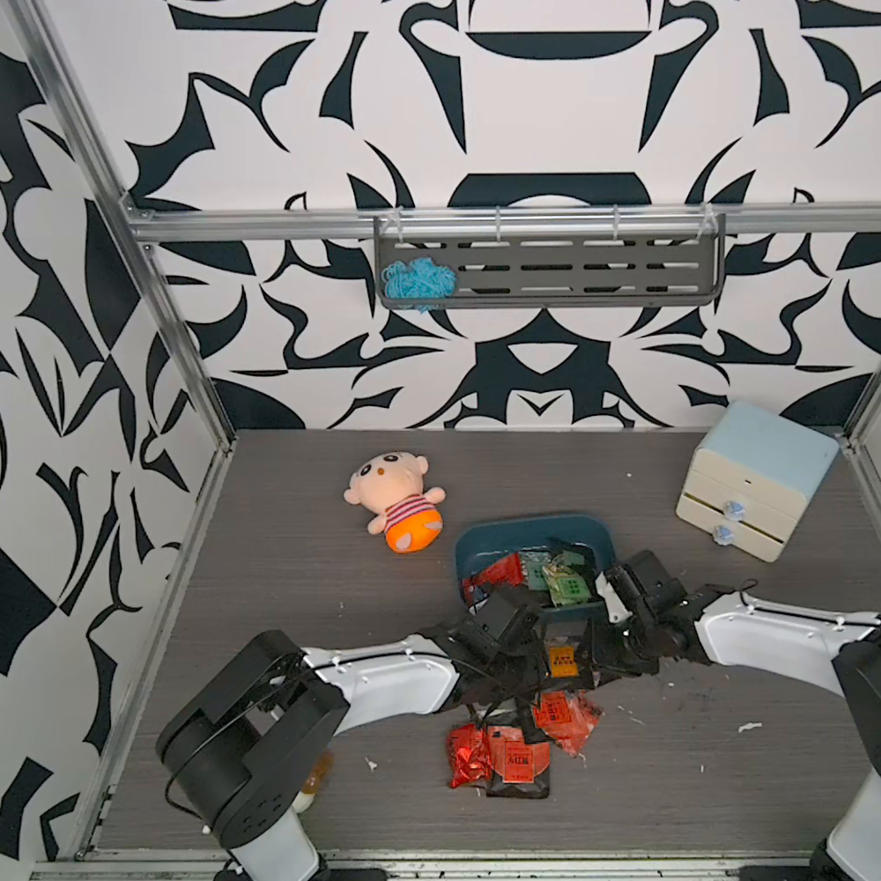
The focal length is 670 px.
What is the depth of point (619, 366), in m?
1.16
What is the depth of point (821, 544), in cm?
105.2
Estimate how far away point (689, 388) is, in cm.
120.4
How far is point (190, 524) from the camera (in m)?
1.16
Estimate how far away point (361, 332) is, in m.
1.10
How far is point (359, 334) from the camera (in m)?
1.11
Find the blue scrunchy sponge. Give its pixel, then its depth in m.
(421, 283), 0.921 m
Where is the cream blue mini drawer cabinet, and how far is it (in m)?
(748, 484), 0.973 m
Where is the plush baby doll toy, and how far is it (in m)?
(390, 484), 1.047 m
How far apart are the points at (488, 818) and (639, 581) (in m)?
0.35
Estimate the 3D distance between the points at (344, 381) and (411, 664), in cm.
70.8
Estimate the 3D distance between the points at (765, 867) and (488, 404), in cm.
82.5
